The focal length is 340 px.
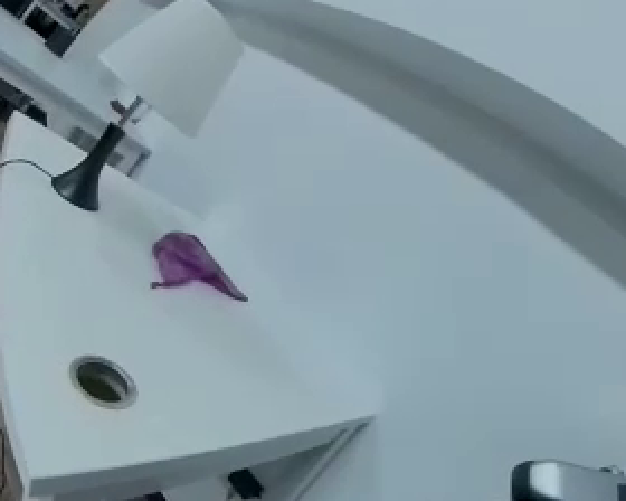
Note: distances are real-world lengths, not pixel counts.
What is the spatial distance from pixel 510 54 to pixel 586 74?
166 mm

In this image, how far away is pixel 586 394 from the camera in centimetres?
43.6

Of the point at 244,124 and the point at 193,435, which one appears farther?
the point at 244,124

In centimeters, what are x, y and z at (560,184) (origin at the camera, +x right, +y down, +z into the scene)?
(51.3, -17.6, 62.0)

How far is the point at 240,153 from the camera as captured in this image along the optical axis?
3.825 feet

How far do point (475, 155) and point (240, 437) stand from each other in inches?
29.28

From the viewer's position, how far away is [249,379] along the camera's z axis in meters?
0.49

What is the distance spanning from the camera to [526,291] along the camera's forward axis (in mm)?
574

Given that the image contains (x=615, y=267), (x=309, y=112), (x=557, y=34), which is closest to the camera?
(x=615, y=267)

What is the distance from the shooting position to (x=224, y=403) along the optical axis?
40.4 cm

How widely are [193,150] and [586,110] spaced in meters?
1.22

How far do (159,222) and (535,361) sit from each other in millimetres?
864

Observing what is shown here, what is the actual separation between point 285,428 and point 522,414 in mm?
431

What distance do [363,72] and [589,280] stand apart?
0.89m

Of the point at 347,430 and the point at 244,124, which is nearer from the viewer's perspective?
the point at 347,430

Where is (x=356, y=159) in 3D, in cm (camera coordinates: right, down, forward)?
(10.4, -23.7, 91.6)

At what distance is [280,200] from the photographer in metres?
0.99

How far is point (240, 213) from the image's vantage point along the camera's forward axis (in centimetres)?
105.5

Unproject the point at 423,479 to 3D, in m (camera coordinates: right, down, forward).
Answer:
(0.186, 0.447, 0.542)

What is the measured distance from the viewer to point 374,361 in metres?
0.69

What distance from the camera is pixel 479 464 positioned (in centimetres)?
49.7

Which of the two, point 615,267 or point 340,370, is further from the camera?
point 340,370

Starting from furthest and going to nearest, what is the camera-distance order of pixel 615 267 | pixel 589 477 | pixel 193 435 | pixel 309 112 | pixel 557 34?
pixel 309 112, pixel 557 34, pixel 615 267, pixel 193 435, pixel 589 477
